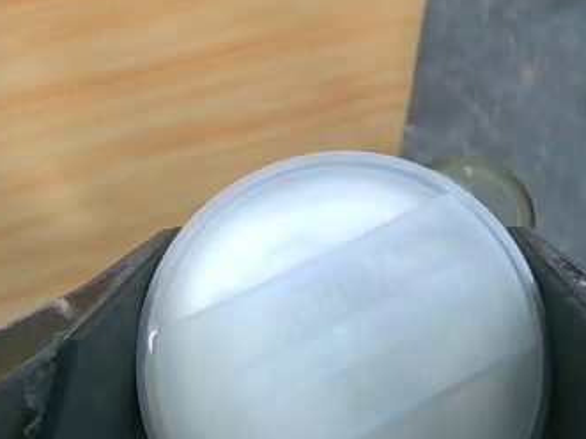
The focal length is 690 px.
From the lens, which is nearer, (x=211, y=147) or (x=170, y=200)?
(x=211, y=147)

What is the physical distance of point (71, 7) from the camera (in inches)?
10.64

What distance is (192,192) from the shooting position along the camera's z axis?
40.7 cm

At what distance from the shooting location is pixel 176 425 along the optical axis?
107mm

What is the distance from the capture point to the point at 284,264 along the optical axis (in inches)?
4.32

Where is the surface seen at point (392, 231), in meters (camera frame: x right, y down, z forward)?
(0.016, 0.002, 0.110)

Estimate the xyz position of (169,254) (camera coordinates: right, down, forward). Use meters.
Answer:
(-0.020, 0.005, 0.117)

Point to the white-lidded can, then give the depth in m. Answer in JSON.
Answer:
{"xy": [340, 360], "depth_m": 0.105}

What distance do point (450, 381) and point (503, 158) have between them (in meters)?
0.455

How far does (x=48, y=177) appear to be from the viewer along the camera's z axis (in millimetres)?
352

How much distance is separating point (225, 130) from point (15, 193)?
10.8cm

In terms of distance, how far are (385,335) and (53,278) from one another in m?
0.363

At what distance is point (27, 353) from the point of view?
90 millimetres

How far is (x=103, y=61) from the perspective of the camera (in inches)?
11.77

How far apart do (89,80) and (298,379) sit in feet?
0.774

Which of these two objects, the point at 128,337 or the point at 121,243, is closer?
the point at 128,337

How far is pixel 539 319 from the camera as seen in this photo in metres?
0.110

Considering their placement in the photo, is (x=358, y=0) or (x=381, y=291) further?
(x=358, y=0)
